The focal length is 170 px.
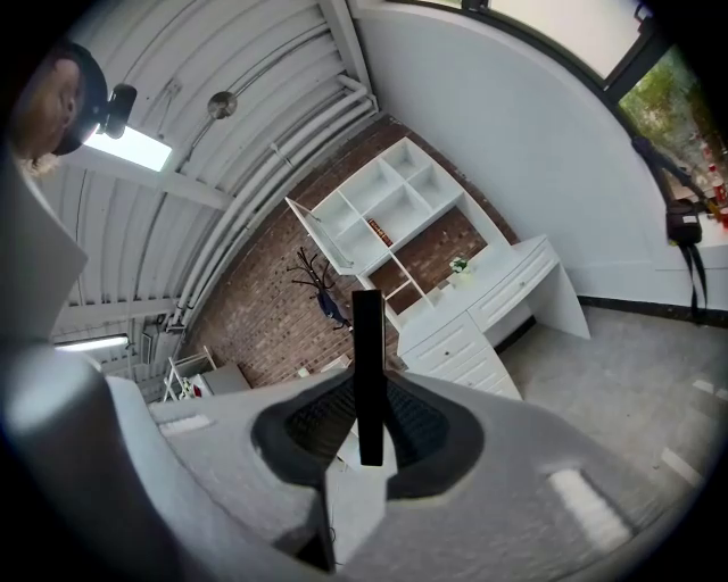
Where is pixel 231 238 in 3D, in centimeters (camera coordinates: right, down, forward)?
(-156.2, -57.1, 165.3)

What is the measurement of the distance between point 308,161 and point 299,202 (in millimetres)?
454

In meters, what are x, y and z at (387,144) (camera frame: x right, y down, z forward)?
(0.218, -1.514, 1.515)

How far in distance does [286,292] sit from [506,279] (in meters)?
1.909

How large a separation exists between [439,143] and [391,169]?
0.689m

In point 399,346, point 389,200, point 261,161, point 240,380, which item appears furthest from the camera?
point 240,380

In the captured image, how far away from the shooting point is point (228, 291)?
2.015 meters

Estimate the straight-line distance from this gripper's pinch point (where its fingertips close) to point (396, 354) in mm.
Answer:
1580

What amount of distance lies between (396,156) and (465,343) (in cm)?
153.8

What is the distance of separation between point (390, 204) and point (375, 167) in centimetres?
35.4

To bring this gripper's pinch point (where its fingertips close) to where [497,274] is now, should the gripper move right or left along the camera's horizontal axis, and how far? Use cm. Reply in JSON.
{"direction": "right", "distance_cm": 73.7}

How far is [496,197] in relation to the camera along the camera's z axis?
1189 mm

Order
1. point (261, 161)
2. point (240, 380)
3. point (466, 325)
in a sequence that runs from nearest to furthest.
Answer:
point (466, 325)
point (261, 161)
point (240, 380)

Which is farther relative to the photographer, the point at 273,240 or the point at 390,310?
the point at 273,240

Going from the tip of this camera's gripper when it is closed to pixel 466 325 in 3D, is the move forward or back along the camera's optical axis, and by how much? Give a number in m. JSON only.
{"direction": "forward", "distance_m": 0.668}

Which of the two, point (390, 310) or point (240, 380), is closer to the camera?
point (390, 310)

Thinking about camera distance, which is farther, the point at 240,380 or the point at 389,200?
the point at 240,380

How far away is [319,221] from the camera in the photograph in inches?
53.57

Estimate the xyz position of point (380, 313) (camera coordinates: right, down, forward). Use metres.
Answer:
(0.008, 0.015, 0.098)

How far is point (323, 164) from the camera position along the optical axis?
166.7 centimetres

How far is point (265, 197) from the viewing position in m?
1.619

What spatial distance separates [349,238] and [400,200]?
560 millimetres

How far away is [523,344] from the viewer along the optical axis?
44.39 inches

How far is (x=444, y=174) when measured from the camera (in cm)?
112.1

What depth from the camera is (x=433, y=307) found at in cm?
115.4

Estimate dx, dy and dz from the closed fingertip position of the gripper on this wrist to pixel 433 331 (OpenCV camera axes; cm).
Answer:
(34.7, 16.9, 71.7)

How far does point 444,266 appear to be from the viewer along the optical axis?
1.424 m
